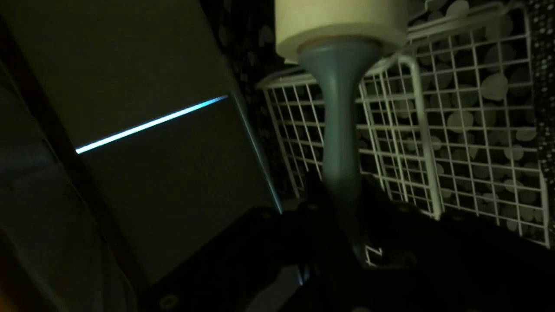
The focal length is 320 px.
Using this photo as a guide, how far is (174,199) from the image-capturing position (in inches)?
47.51

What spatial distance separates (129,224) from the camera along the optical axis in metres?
1.123

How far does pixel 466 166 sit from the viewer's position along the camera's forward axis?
0.512m

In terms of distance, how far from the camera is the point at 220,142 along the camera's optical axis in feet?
4.318

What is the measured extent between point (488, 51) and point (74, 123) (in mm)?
1131

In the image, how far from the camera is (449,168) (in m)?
0.540

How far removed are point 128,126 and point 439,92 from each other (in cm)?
100.8

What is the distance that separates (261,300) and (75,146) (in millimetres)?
921

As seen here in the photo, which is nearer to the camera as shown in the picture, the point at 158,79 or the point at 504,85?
the point at 504,85

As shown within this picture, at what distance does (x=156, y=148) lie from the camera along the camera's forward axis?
117.6 cm

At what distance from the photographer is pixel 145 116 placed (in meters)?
1.158

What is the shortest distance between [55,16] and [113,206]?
0.642 metres

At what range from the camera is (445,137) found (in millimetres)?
517

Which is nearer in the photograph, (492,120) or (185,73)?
(492,120)

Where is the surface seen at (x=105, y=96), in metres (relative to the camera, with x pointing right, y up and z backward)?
(-0.595, 0.206, -1.090)

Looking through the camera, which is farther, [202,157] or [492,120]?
[202,157]

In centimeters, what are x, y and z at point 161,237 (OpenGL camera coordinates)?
(-43.6, -29.8, -118.0)

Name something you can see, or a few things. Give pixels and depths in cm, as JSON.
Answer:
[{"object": "teal handle", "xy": [340, 116], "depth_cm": 14.1}]
